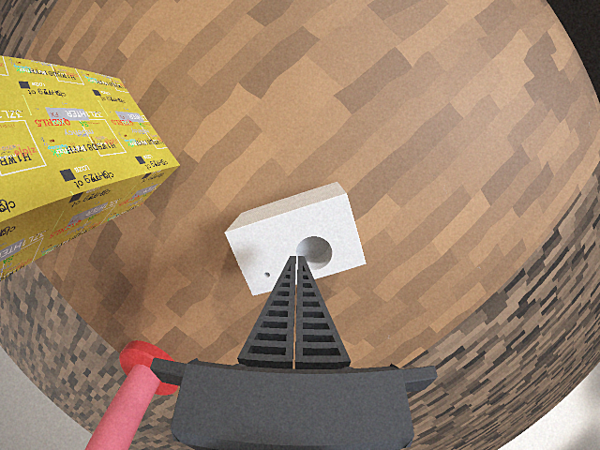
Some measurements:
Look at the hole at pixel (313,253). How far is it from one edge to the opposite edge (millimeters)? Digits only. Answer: 25
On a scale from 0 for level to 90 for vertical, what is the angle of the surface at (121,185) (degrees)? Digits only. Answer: 90
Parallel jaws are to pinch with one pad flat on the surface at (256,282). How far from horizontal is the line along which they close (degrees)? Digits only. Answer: 90
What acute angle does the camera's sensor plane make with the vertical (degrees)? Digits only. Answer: 73
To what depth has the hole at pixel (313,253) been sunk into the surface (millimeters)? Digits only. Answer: 22
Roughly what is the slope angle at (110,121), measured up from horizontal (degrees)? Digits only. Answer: 90
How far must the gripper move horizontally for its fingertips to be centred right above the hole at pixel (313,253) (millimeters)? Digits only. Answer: 15
